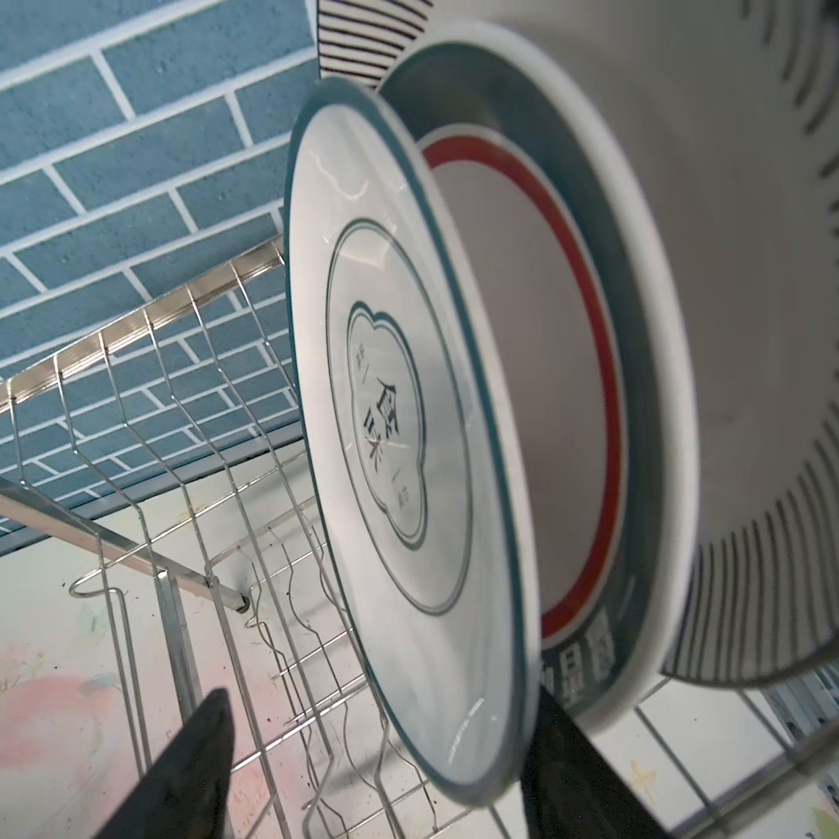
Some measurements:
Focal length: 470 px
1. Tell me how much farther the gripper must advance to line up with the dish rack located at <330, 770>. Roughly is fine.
Approximately 19 cm.
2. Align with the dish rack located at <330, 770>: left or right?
Left.
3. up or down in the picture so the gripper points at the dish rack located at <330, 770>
Down.
